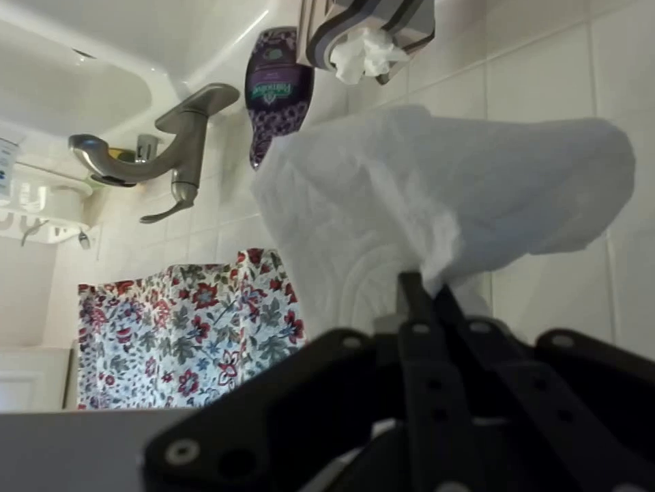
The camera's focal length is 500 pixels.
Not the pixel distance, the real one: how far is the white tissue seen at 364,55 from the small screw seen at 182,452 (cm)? 50.8
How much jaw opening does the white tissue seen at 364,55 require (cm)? 6.8
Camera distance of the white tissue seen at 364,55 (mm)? 531
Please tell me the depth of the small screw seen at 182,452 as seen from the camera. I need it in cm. 8.5
